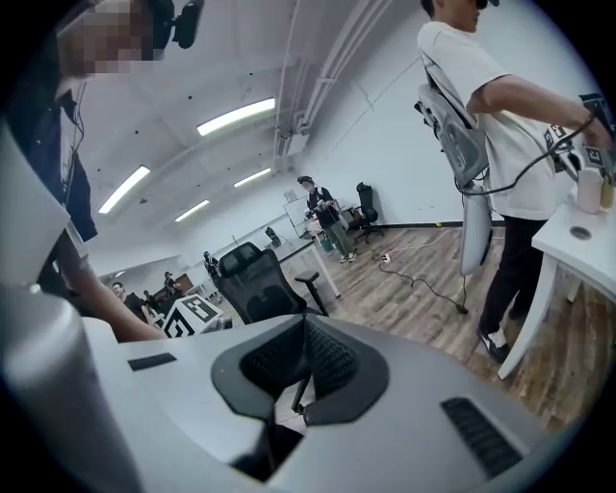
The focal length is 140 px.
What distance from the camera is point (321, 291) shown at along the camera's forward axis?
200.4cm

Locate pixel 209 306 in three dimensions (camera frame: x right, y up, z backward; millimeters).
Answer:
(-175, -112, -217)

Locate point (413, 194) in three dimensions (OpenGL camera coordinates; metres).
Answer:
(1.691, 0.785, -1.994)

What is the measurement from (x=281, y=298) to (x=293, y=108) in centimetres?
354.7

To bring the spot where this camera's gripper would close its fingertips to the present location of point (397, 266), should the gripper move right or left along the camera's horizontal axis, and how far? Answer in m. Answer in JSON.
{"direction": "right", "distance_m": 1.095}

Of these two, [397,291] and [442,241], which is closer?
[397,291]

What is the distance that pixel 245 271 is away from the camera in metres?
1.073

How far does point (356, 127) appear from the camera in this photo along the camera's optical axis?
7.213 ft

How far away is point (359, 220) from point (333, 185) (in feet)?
5.242

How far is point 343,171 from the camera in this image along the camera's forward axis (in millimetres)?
3249

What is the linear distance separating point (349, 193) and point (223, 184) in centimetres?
431.1

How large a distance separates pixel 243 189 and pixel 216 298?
158.45 inches

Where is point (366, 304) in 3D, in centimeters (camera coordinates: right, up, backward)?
(57.3, -60.9, -133.2)

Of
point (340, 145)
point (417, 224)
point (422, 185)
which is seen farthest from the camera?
point (340, 145)

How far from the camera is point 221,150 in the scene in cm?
301.2

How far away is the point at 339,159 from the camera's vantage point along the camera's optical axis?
122.89 inches

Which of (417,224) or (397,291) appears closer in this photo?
(397,291)

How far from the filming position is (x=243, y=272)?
3.492 ft

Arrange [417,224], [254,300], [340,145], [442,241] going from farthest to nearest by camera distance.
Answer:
1. [340,145]
2. [417,224]
3. [442,241]
4. [254,300]

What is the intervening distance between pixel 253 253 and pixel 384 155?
2.517 metres

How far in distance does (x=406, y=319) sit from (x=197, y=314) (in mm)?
1293

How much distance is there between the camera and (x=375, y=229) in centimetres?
299.0

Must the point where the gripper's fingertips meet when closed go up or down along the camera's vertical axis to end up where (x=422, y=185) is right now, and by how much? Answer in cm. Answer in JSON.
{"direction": "up", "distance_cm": 92.4}

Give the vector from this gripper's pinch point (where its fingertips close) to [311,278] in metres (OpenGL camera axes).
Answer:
(0.021, -0.120, -0.596)

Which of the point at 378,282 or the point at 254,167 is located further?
the point at 254,167

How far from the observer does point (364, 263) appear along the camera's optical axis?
2130mm

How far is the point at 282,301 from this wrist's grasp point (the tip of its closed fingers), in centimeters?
103.1
